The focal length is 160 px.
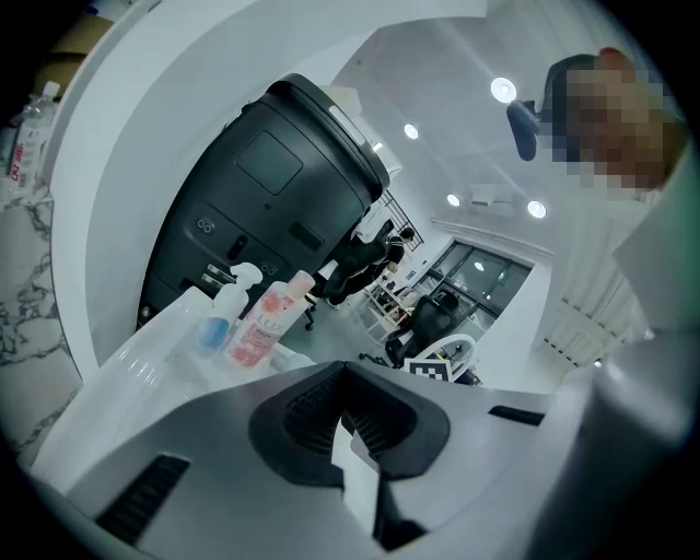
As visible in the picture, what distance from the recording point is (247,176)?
355mm

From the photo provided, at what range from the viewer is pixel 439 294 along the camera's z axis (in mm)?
1421

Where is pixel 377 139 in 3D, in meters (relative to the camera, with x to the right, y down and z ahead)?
(1.036, -4.770, 4.502)

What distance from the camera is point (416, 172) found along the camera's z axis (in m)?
5.026

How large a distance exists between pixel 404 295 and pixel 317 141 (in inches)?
228.95

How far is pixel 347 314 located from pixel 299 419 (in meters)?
2.600

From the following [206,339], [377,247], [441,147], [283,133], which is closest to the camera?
[206,339]

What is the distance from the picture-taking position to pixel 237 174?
0.343m

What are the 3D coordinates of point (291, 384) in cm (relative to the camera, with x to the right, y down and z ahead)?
(-2.9, 5.4, 7.5)

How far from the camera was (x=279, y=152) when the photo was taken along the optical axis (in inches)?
13.92

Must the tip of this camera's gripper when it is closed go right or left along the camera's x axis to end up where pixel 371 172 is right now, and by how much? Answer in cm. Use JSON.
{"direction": "right", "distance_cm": 6.5}

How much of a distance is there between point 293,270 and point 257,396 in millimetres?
503

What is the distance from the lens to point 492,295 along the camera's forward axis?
391.2 centimetres

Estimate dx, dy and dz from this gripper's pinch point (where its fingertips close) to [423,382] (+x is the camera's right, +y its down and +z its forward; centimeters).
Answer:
(3.3, 0.0, -3.5)

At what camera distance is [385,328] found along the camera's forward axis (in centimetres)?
308.3

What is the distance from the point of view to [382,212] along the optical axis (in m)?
1.021

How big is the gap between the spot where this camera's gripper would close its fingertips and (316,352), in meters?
1.336

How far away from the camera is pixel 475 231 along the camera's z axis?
477.3 cm

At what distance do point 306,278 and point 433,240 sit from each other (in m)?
7.215

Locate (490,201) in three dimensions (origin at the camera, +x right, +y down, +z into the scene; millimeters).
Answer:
(3918, -2162, 3405)

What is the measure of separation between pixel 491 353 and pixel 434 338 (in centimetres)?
332.1

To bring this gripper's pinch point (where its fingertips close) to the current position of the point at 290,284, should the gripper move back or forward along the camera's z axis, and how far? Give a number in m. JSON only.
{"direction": "forward", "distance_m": 0.116}

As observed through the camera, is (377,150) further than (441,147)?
Yes

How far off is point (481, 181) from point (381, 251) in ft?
15.943

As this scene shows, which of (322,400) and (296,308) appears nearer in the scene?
(322,400)

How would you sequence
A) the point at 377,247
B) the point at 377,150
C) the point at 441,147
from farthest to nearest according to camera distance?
the point at 377,150 > the point at 441,147 > the point at 377,247

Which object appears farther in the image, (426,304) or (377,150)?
(377,150)
